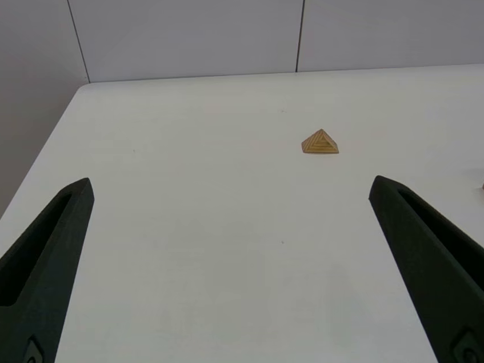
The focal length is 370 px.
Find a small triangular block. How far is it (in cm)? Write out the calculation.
Location: (320, 142)
Endpoints: (303, 141), (334, 141)
Apparent size = 334 - 303 = 31 px
Actual size ≈ 4.0 cm
Distance = focal length * actual size / apparent size = 370 * 4.0 / 31 = 47.7 cm
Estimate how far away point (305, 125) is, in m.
0.555
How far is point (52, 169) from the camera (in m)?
0.495
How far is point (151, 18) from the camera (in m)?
0.632
